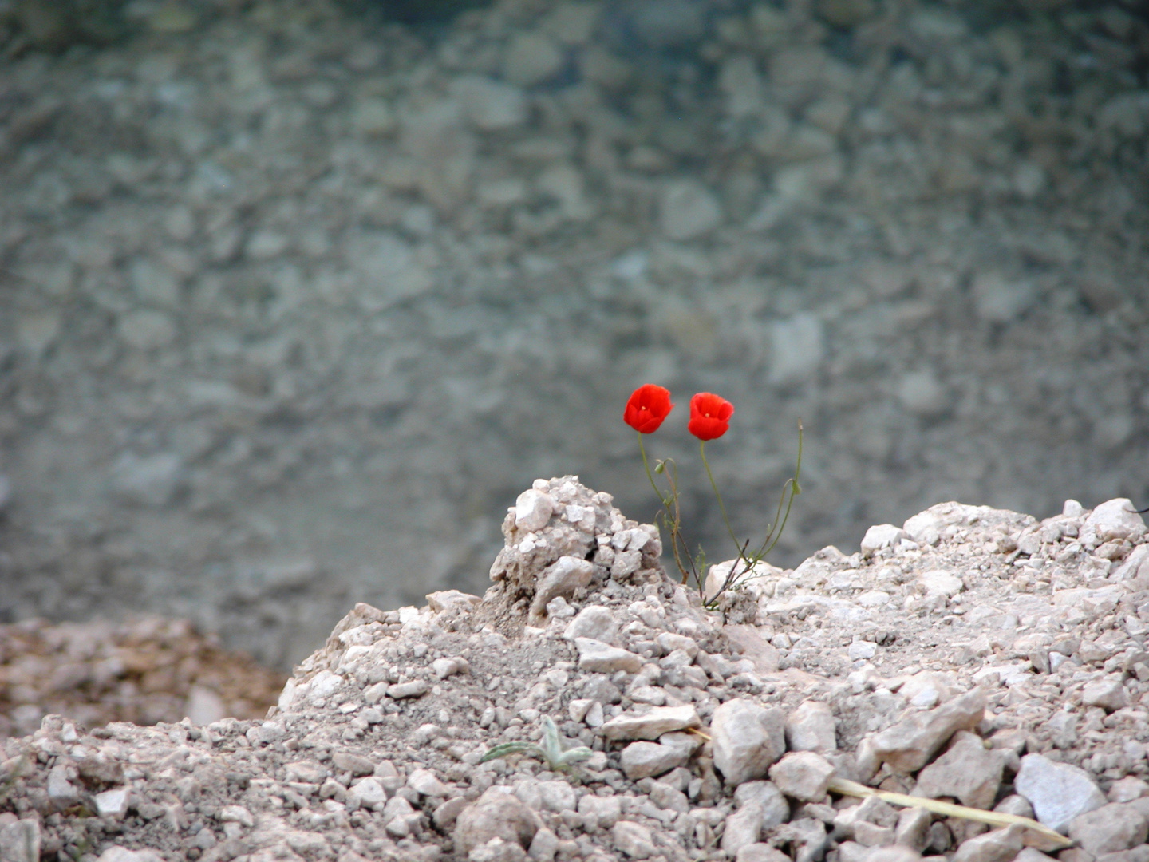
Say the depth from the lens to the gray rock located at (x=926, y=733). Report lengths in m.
approx. 1.103 m
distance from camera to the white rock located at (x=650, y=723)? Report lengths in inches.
approx. 46.2 in
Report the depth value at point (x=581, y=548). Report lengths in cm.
approx. 139.8 cm
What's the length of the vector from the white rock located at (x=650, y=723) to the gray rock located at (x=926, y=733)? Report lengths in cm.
approx. 24.2 cm
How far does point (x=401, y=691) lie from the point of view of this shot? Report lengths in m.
approx. 1.256 m
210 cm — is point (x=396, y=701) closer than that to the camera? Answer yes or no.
yes
